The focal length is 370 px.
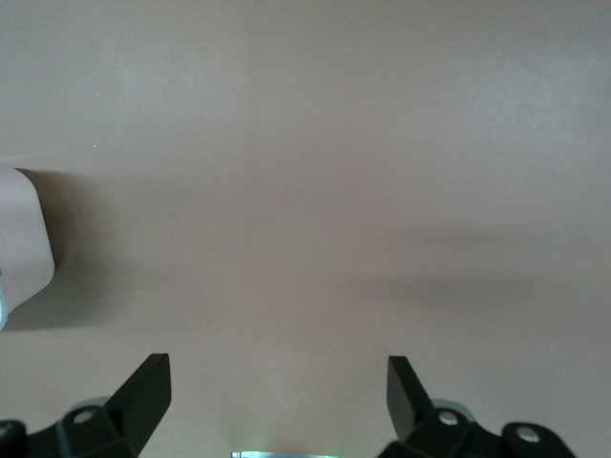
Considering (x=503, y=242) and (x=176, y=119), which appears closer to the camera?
(x=176, y=119)

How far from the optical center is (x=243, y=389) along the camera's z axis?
0.636m

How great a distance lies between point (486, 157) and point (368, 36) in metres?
0.239

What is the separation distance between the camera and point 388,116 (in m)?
0.521

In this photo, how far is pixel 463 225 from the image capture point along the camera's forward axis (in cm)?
55.8

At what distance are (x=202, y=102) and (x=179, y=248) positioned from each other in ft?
0.729

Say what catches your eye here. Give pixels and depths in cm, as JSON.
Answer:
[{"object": "box wall", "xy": [24, 248], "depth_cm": 49.9}]

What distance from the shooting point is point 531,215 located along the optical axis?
55.3 cm

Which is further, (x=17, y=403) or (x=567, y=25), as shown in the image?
(x=17, y=403)

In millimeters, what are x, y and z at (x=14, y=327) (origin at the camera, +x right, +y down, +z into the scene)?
(-491, 163, 613)

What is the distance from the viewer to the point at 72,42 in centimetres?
50.3

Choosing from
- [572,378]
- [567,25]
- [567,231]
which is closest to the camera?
[567,25]

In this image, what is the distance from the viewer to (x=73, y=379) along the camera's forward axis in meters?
0.636

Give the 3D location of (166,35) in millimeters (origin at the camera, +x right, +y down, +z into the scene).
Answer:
(-193, -266, 499)

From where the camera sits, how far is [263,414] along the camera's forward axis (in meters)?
0.648

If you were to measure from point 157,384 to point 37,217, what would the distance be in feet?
1.728

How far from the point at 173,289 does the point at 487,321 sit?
0.510 metres

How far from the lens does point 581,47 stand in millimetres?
496
